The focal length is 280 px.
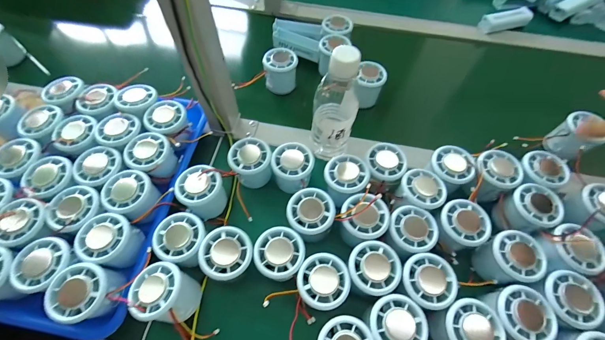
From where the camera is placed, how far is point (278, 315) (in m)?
0.37

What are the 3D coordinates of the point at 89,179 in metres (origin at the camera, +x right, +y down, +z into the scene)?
(-0.266, 0.012, 0.351)

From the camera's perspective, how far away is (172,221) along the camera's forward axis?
13.14 inches

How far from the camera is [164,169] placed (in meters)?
0.39

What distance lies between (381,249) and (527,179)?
0.23 meters

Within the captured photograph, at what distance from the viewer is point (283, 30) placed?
0.54 meters

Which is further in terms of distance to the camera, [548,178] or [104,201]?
[548,178]

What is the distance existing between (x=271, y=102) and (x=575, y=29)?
71.3 cm

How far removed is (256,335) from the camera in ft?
1.16

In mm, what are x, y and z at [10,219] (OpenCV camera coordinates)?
(-328, 55, 316)

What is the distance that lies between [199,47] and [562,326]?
48.6 centimetres

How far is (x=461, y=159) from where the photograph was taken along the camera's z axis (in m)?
0.38

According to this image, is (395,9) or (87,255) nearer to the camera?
(87,255)

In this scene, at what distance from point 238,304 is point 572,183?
1.606 feet

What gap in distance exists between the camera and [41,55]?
0.90m

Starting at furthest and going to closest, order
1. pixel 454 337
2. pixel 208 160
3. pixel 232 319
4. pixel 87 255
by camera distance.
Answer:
pixel 208 160, pixel 232 319, pixel 87 255, pixel 454 337

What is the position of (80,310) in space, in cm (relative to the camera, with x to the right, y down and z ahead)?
(-22.5, 14.2, 28.5)

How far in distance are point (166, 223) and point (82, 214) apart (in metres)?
0.10

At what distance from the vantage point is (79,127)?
38.0 centimetres

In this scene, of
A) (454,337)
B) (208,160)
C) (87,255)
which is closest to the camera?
(454,337)

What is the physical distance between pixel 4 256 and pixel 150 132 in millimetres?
202

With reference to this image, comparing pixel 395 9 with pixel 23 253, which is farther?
pixel 395 9

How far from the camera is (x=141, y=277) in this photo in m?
0.30
